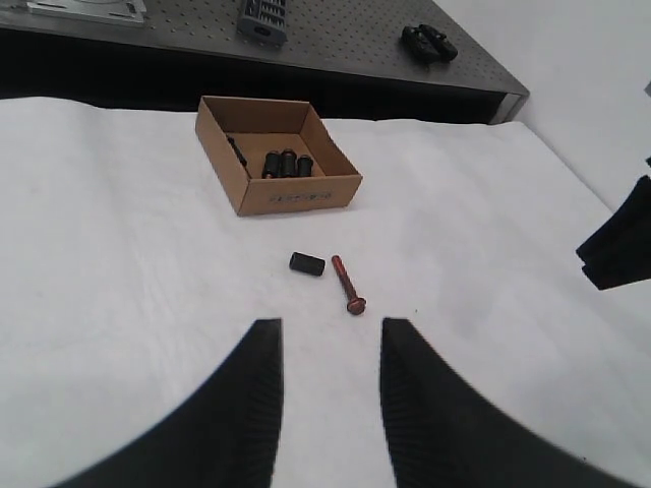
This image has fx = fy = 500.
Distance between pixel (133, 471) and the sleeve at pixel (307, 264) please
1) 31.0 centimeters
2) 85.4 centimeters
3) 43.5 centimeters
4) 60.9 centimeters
3) 43.5 centimeters
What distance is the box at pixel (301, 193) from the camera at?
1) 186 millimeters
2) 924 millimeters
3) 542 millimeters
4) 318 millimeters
3) 542 millimeters
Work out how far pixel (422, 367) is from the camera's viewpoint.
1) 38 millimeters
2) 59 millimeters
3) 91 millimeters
3) 91 millimeters
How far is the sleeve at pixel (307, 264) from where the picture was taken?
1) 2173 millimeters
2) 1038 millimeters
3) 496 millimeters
3) 496 millimeters
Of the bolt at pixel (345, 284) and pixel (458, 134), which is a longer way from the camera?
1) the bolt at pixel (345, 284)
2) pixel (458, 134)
2) pixel (458, 134)
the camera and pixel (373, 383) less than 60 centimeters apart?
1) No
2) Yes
2) Yes
